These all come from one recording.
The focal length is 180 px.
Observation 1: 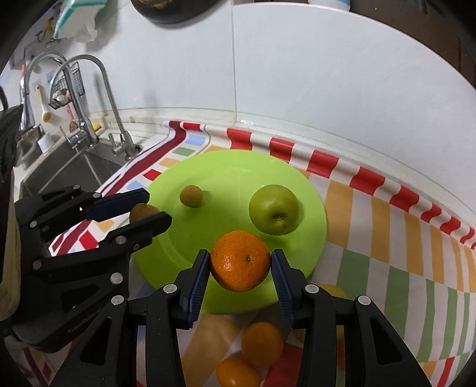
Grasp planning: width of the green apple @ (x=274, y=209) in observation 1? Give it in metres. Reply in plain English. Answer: Somewhere near 0.049 m.
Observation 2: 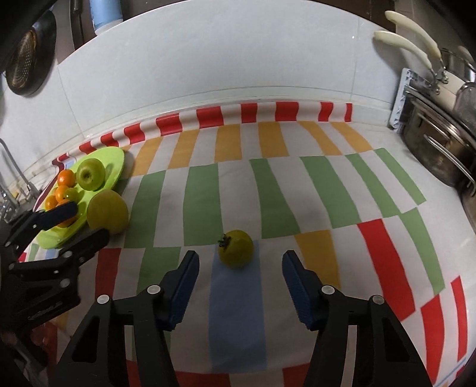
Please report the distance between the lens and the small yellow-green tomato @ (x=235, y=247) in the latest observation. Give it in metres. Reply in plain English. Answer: Somewhere near 0.129 m.
